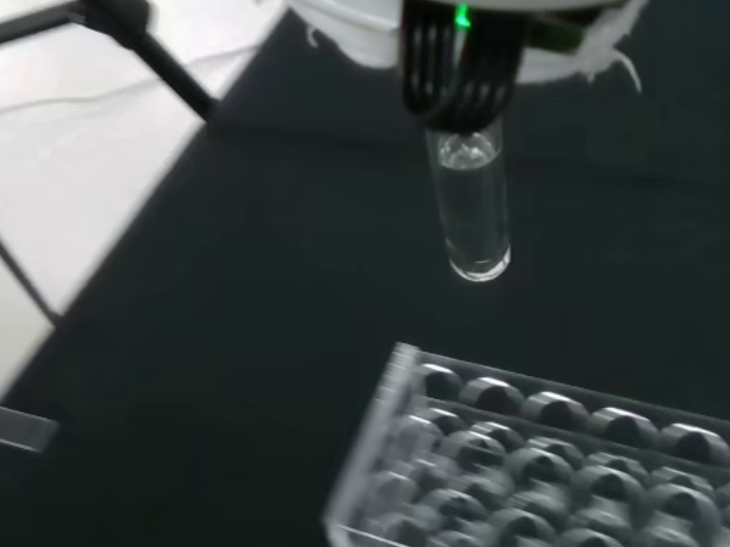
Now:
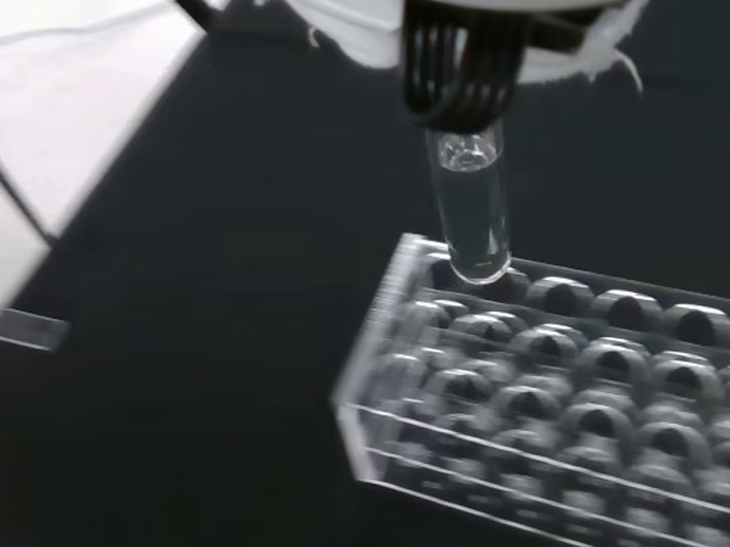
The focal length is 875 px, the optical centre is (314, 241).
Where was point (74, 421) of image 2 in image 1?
[59, 529]
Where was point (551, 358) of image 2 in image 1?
[546, 474]
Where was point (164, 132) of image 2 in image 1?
[161, 226]
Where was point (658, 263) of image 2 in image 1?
[655, 375]
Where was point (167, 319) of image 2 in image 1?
[157, 422]
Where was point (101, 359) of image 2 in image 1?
[89, 463]
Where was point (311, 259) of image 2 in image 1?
[304, 361]
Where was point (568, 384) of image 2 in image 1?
[564, 502]
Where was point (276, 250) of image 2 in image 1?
[270, 351]
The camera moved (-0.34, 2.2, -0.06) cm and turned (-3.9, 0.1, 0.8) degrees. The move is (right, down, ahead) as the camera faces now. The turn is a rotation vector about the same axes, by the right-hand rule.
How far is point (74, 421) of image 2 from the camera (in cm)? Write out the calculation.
Match in image 1: (59, 529)
Lens distortion: small
Without the rotation = (59, 529) rotated by (3.9, -0.1, -0.8) degrees = (66, 468)
Disparity in y = 468 − 421 = 47 px
Pixels from centre = 468 − 241 = 227 px
Depth = (focal length × move down − pixels from centre × move ahead) ÷ disparity = (875 × 2.2 − 227 × (-0.06)) ÷ 47 = (1925 − (-13.62)) ÷ 47 = 1938.62 ÷ 47 = 41.2 cm
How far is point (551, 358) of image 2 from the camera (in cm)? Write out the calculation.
Match in image 1: (546, 474)
Lens distortion: small
Without the rotation = (546, 474) rotated by (3.9, -0.1, -0.8) degrees = (544, 408)
Disparity in y = 408 − 358 = 50 px
Pixels from centre = 408 − 241 = 167 px
Depth = (focal length × move down − pixels from centre × move ahead) ÷ disparity = (875 × 2.2 − 167 × (-0.06)) ÷ 50 = (1925 − (-10.02)) ÷ 50 = 1935.02 ÷ 50 = 38.7 cm
